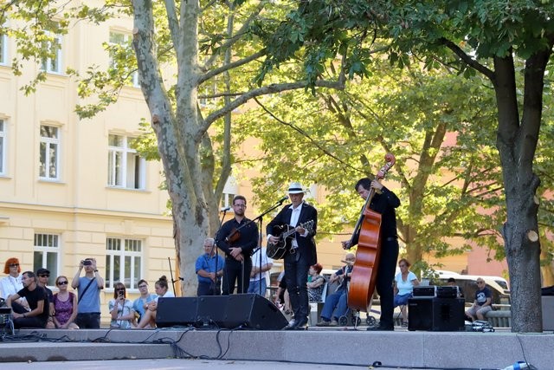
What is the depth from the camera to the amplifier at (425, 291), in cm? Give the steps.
Opposite edges: (412, 292), (436, 292)
Physical size parallel to the image plane ≈ 26.8 cm
Apparent size = 436 − 412 = 24 px
Focal length ≈ 1160 px
Depth = focal length × physical size ÷ apparent size = 1160 × 26.8 ÷ 24 = 1295.3 cm
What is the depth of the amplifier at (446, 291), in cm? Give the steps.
Opposite edges: (435, 292), (460, 292)
Physical size parallel to the image plane ≈ 28.0 cm
Apparent size = 460 − 435 = 25 px
Depth = focal length × physical size ÷ apparent size = 1160 × 28.0 ÷ 25 = 1299.2 cm
